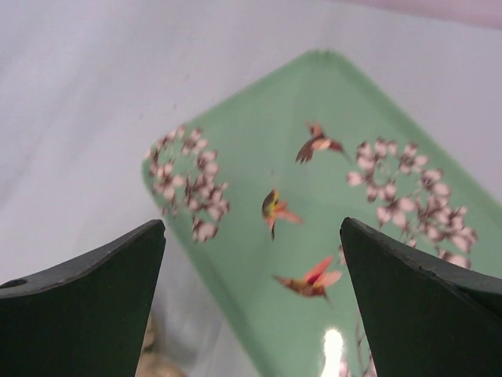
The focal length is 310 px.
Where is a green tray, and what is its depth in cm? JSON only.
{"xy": [256, 131], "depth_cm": 38.9}
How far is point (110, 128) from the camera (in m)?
0.41
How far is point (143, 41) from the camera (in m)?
0.45
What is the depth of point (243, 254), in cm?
33.7
